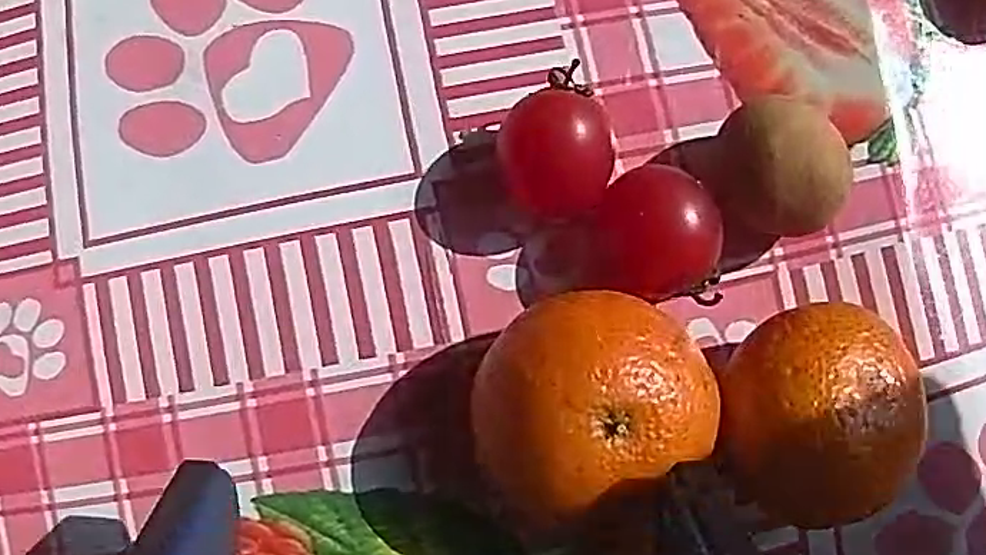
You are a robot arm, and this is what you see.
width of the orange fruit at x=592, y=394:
3.8 cm
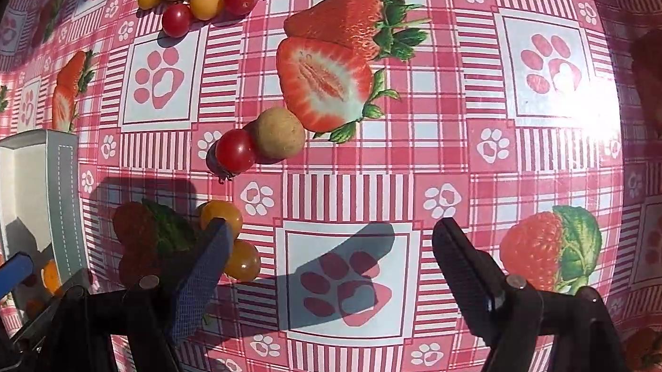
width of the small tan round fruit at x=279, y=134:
2.5 cm
